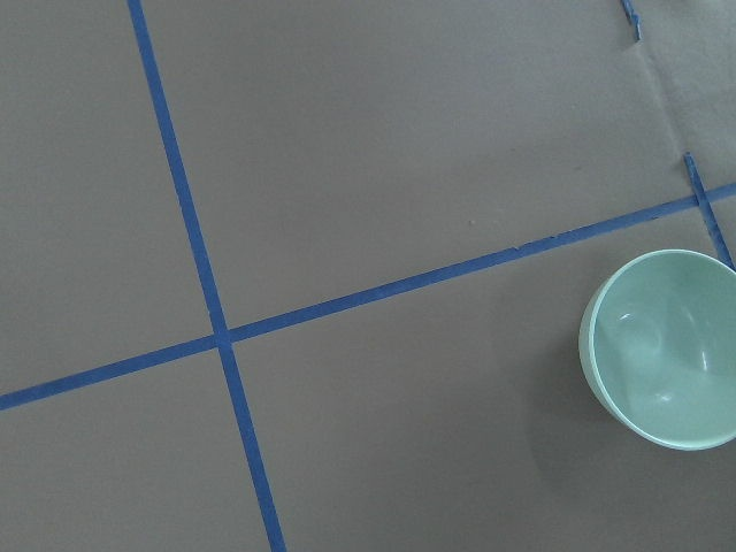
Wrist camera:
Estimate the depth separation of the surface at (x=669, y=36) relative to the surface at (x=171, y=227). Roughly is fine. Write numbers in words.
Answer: Six centimetres
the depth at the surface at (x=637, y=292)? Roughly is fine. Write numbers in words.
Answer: Forty-one centimetres
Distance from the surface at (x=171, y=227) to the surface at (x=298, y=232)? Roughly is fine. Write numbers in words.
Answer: Nine centimetres
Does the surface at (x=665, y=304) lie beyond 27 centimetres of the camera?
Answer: Yep
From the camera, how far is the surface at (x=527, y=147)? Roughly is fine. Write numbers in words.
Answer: Forty-four centimetres
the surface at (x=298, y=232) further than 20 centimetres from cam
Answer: Yep
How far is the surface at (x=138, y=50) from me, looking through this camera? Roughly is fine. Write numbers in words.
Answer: Forty-two centimetres
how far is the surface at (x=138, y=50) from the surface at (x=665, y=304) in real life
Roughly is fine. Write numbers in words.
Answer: Forty-six centimetres
